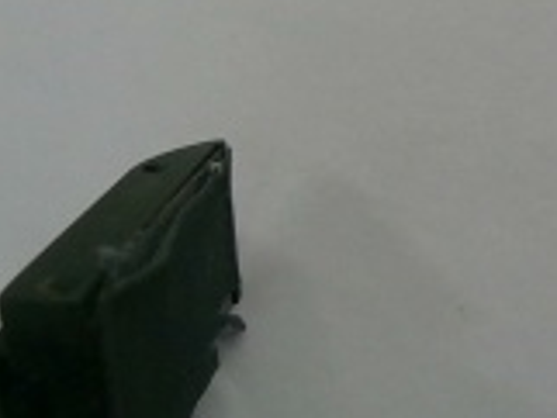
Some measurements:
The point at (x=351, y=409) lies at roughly 10.0 cm from the camera.
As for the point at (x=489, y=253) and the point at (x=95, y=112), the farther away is the point at (x=95, y=112).
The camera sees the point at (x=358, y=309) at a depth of 10.6 cm.
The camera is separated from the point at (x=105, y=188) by 12.1 cm.
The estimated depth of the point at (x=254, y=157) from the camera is 11.9 cm.
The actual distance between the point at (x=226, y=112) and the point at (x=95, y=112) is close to 2.1 cm.
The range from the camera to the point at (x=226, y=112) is 12.3 cm.
